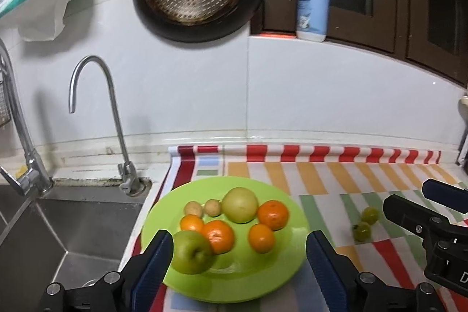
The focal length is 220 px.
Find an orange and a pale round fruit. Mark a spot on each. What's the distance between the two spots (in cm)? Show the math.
Orange: pixel (273, 213), depth ≈ 27.8 cm
Pale round fruit: pixel (241, 203), depth ≈ 29.0 cm
Difference across the image ≈ 4.2 cm
Depth difference = 29.0 - 27.8 = 1.2 cm
Straight-line distance = √(difference across the image² + depth difference²) = √(4.2² + 1.2²) = 4.4 cm
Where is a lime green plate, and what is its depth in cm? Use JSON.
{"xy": [241, 275], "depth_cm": 23.6}
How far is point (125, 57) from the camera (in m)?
0.344
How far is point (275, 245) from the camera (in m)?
0.272
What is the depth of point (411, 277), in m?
0.215
